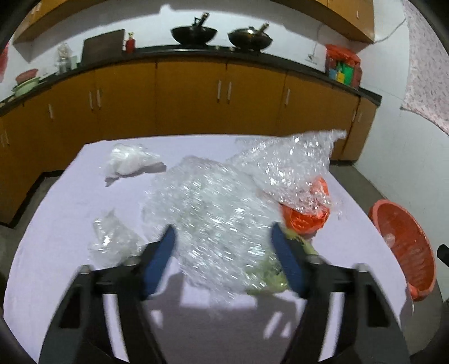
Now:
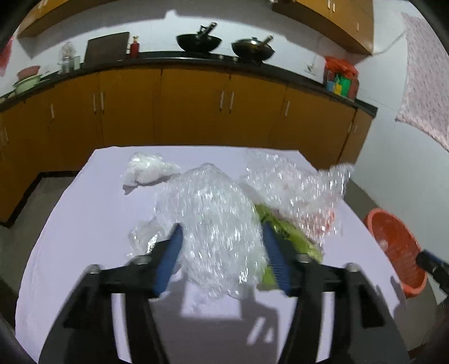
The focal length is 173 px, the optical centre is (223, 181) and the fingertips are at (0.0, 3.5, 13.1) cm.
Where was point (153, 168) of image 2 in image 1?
[131, 159]
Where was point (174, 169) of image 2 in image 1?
[154, 159]
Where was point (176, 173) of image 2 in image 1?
[158, 163]
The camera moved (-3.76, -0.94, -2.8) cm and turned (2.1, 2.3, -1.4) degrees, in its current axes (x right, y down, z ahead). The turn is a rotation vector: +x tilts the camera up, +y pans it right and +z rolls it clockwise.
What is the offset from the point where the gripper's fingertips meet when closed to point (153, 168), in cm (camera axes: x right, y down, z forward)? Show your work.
Match in image 1: (131, 159)
Lens distortion: too large to triangulate
Depth by eye ≈ 27.6 cm
Right of the camera ≈ -12.0 cm
Down from the camera ≈ -2.2 cm
From the fingertips = (right, down, depth) - fingertips = (-12.0, -2.2, 27.6) - (0.0, 3.5, 13.1) = (-12.0, -5.7, 14.5) cm
Would closing now pinch that exact spot? no
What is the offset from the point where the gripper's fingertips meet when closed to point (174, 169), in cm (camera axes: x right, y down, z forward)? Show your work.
Match in image 1: (154, 159)
Lens distortion: too large to triangulate
Depth by eye ≈ 30.3 cm
Right of the camera ≈ -8.9 cm
Down from the camera ≈ -2.2 cm
From the fingertips = (right, down, depth) - fingertips = (-8.9, -2.2, 30.3) - (0.0, 3.5, 13.1) = (-8.9, -5.7, 17.2) cm
Would closing now pinch that exact spot? no
